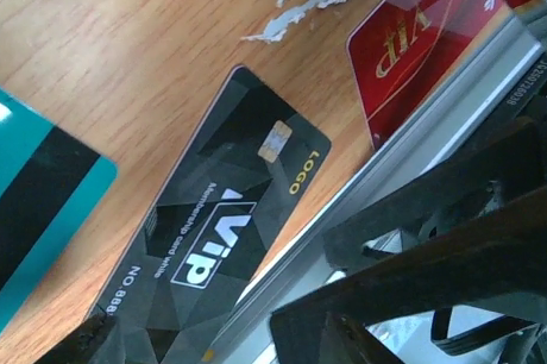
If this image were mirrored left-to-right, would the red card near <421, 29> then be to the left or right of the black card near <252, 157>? left
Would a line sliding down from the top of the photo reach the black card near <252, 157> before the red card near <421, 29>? no
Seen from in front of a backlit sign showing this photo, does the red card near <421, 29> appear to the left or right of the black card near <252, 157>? right
